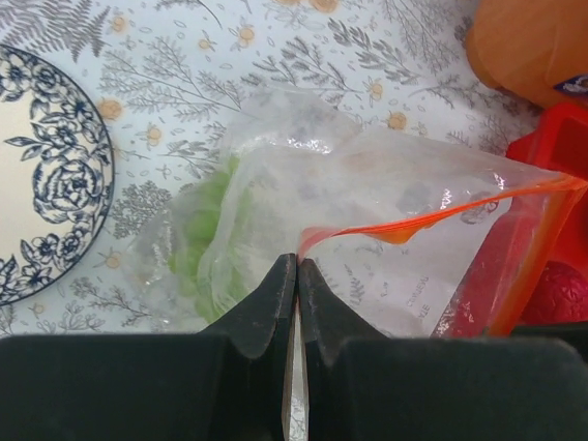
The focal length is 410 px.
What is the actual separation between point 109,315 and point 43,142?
0.16 meters

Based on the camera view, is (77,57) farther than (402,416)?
Yes

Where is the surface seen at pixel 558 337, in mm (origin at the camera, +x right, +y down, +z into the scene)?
(161, 72, 242)

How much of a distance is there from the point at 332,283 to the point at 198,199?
0.487 feet

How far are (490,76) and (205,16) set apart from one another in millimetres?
291

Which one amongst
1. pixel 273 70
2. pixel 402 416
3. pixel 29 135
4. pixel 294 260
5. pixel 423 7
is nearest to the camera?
pixel 402 416

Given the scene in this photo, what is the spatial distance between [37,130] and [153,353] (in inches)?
15.17

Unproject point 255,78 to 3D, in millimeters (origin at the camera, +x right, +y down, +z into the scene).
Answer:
(-37, -136, 388)

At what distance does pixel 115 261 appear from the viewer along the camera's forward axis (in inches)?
14.05

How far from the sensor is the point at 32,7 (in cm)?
36.0

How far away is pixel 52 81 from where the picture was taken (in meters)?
0.34

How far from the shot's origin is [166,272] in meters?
0.36

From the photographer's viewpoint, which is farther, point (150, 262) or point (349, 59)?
point (349, 59)

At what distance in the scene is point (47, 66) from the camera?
337 millimetres

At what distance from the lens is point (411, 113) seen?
41.1 centimetres

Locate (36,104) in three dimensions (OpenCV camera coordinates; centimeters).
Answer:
(-22.0, -10.0, 34.6)

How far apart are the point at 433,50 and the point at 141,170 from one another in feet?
1.04

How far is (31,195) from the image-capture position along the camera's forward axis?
341 millimetres

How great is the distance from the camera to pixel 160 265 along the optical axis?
363mm

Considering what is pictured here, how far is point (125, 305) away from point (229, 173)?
0.15 m

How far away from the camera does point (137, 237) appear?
36.1cm

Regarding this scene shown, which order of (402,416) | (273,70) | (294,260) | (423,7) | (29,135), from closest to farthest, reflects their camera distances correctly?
(402,416)
(294,260)
(29,135)
(273,70)
(423,7)

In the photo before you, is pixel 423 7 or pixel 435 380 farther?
pixel 423 7
